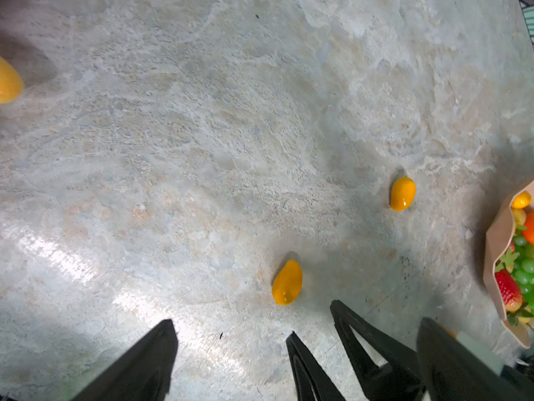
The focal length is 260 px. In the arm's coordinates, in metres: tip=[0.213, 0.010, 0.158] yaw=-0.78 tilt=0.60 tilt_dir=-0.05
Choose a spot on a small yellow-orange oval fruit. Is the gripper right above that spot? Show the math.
Small yellow-orange oval fruit: at (404, 187)
Going straight down, the gripper lands at: (218, 228)
Gap right in the image ≈ 0.209 m
Gap up in the image ≈ 0.026 m
Image right, in the arm's axes = (cos(yaw), sin(yaw)) = (cos(-0.78), sin(-0.78)) = (0.711, -0.703)
Image up, in the arm's axes = (-sin(yaw), cos(yaw)) = (0.703, 0.711)
Move = gap right * image right + gap up * image up = 0.209 * (0.711, -0.703) + 0.026 * (0.703, 0.711) = (0.167, -0.128) m
New position = tip + move = (0.213, 0.010) + (0.167, -0.128) = (0.380, -0.118) m
Distance to move = sqrt(0.167^2 + (-0.128)^2) = 0.210 m
Lined up (within 0.02 m)? 0.210 >= 0.02, so no
